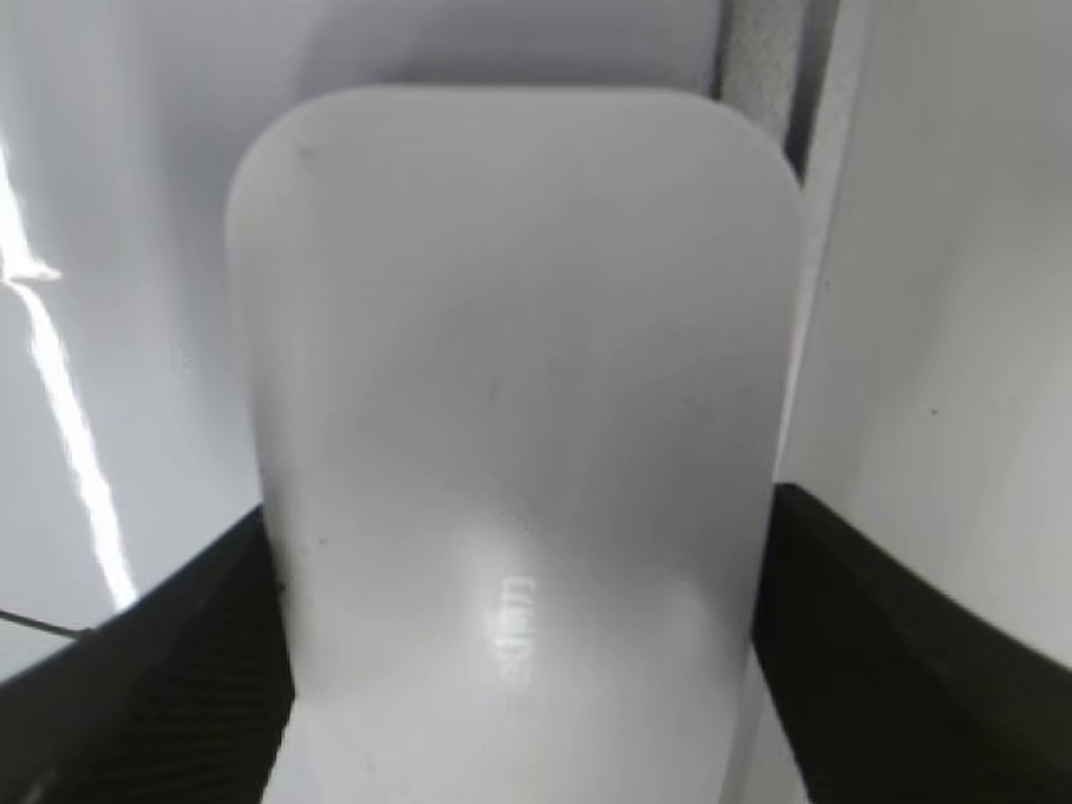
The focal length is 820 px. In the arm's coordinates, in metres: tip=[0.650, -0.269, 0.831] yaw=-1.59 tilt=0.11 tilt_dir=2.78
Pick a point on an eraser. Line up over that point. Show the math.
Eraser: at (511, 436)
Spot straight below the gripper: (531, 544)
Offset right in the image ≈ -0.003 m
Offset up in the image ≈ 0.028 m
Image right, in the arm's axes = (cos(yaw), sin(yaw)) = (cos(-1.59), sin(-1.59)) = (-0.019, -1.000)
Image up, in the arm's axes = (-sin(yaw), cos(yaw)) = (1.000, -0.019)
Move = offset right × image right + offset up × image up = -0.003 × (-0.019, -1.000) + 0.028 × (1.000, -0.019) = (0.028, 0.002) m
New position = tip + move = (0.650, -0.269) + (0.028, 0.002) = (0.678, -0.267) m
Distance to move = √(0.028² + 0.002²) = 0.028 m
Lined up before moving (within 0.02 m)? 0.028 ≥ 0.02, so no
